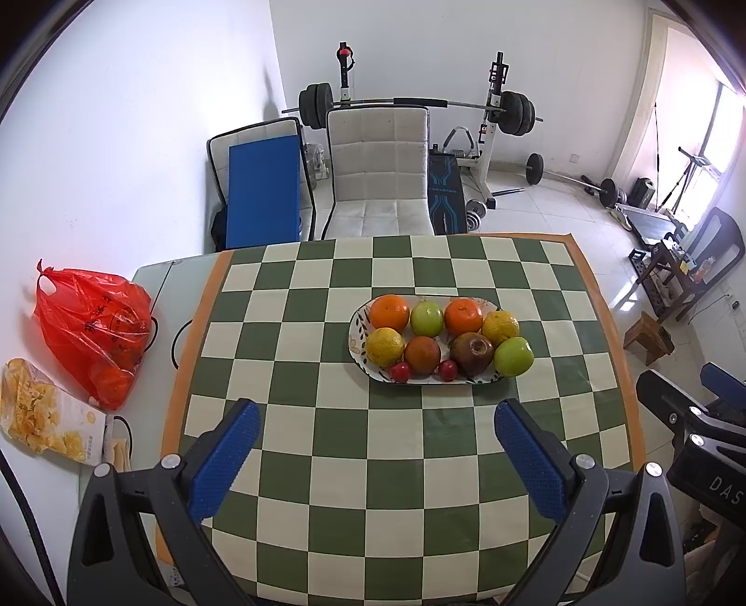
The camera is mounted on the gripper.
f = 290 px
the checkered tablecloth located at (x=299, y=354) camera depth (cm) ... 46
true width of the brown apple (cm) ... 6
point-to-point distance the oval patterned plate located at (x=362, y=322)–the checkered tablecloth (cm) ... 12
